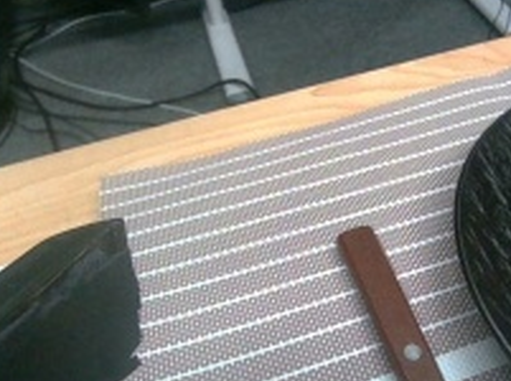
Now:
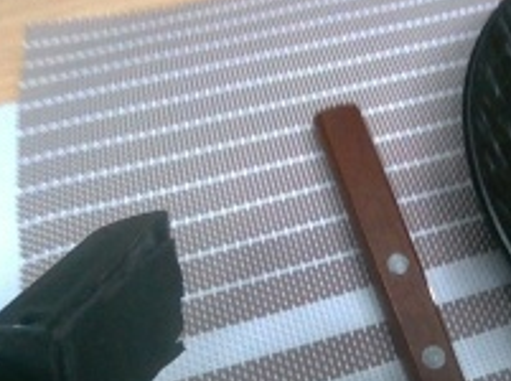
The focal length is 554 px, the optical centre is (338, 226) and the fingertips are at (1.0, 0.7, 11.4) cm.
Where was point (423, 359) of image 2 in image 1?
out of view
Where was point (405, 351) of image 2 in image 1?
out of view
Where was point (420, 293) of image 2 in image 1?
[432, 375]
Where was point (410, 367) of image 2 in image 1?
out of view
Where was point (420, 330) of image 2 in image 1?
out of view
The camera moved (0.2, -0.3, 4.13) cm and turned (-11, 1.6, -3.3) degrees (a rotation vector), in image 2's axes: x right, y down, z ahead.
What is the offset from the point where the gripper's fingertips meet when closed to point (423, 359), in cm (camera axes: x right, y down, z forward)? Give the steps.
Same point in image 1: out of view, so can't triangulate
Estimated depth ≈ 14.0 cm
Right of the camera = (x - centre x) · depth / focal length = (423 - 338) · 14.0 / 554 = 2.1 cm
Down from the camera = (y - centre y) · depth / focal length = (359 - 226) · 14.0 / 554 = 3.4 cm
From the fingertips = (right, down, depth) - fingertips = (2.1, 3.4, 14.0) - (1.0, 0.7, 11.4) = (1.1, 2.7, 2.6) cm
Between the fingers? no
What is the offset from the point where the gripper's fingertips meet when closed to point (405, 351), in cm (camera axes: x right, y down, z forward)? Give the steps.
Same point in image 1: out of view, so can't triangulate
Estimated depth ≈ 14.4 cm
Right of the camera = (x - centre x) · depth / focal length = (405 - 338) · 14.4 / 554 = 1.7 cm
Down from the camera = (y - centre y) · depth / focal length = (351 - 226) · 14.4 / 554 = 3.2 cm
From the fingertips = (right, down, depth) - fingertips = (1.7, 3.2, 14.4) - (1.0, 0.7, 11.4) = (0.7, 2.5, 3.0) cm
Between the fingers? no
